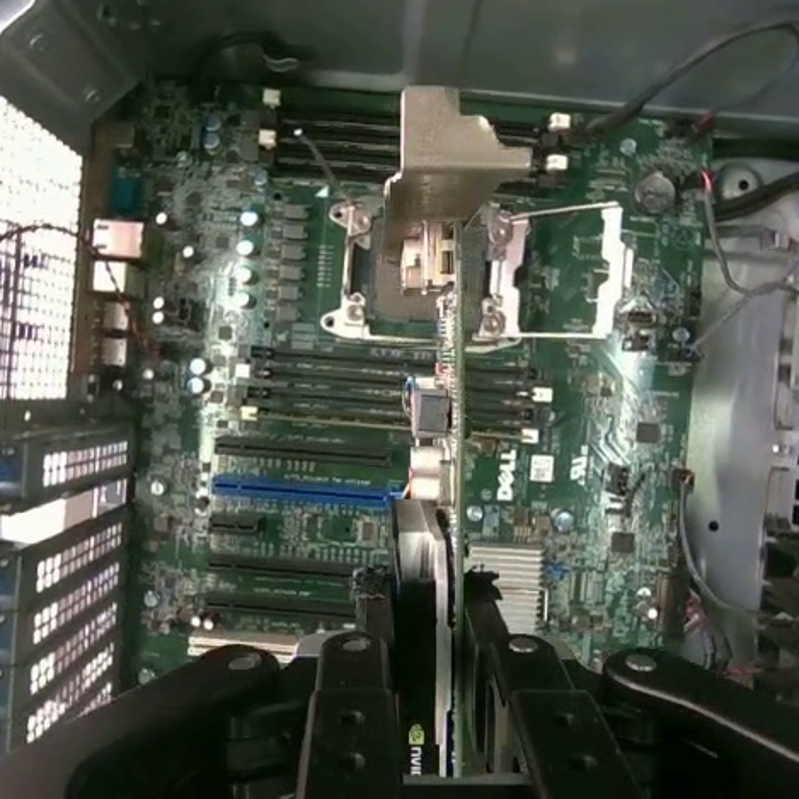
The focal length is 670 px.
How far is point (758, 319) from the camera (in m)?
0.36
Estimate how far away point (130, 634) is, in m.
0.35
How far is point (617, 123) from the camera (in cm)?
31.0
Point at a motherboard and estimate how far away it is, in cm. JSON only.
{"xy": [285, 363], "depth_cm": 34.3}
